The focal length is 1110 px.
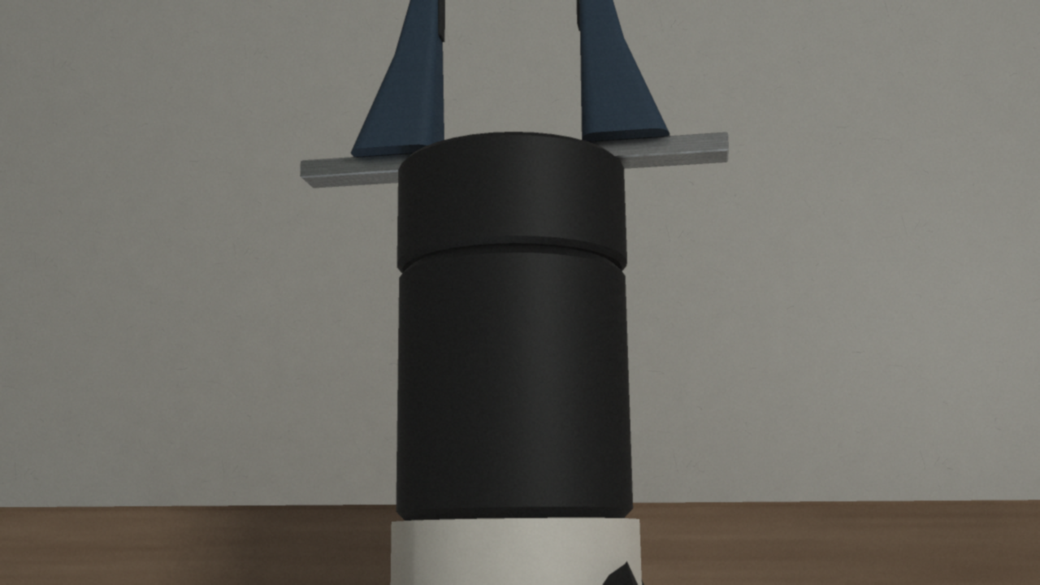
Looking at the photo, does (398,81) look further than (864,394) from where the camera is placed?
No

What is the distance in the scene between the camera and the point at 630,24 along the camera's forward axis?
4.103 feet

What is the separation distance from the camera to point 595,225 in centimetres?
31.6

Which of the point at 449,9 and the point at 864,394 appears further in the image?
the point at 449,9

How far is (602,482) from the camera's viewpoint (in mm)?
302

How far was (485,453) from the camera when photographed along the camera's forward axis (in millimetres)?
294

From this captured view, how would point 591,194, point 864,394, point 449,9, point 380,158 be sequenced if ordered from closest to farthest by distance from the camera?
point 591,194, point 380,158, point 864,394, point 449,9

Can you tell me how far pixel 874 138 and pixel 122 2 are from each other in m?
0.902

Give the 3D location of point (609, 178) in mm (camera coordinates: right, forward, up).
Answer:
(26, 326, 34)

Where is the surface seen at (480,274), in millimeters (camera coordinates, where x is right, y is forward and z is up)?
(-11, 305, 5)

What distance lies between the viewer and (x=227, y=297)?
1250 mm

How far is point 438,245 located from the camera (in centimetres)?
31.3

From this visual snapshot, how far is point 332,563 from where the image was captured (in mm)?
456

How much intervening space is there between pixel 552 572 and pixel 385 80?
0.533 feet

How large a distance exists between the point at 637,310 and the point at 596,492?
0.888 metres

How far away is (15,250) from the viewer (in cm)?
130.1

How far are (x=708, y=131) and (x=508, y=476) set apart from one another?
0.969m

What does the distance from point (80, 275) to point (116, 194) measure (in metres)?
0.103

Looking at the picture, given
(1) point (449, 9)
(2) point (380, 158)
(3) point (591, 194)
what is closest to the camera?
(3) point (591, 194)

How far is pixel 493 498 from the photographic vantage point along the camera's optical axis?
0.956 ft

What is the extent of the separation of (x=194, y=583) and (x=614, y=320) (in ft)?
0.808

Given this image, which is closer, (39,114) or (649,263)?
(649,263)

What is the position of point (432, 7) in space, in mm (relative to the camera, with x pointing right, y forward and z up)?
(-28, 358, 92)
